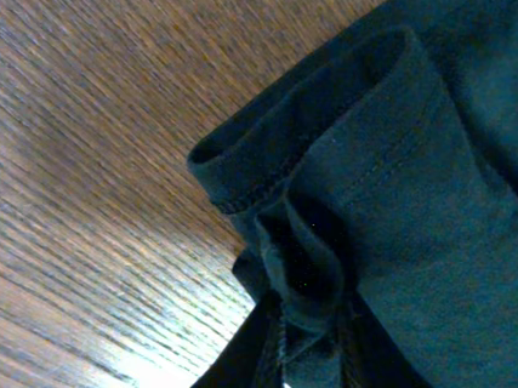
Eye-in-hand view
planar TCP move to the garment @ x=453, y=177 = Right: 0.031 m and up: 0.034 m.
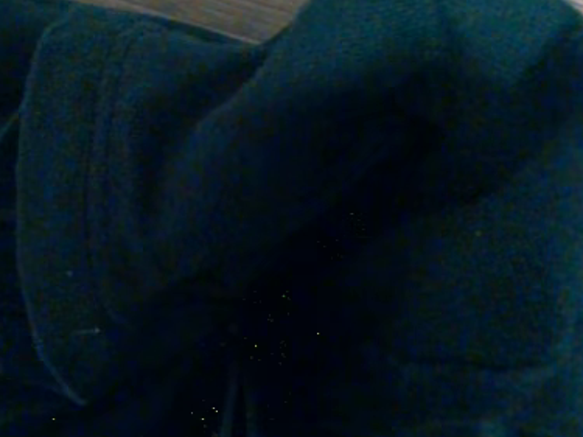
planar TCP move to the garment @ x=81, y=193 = Left: 0.028 m and up: 0.029 m.
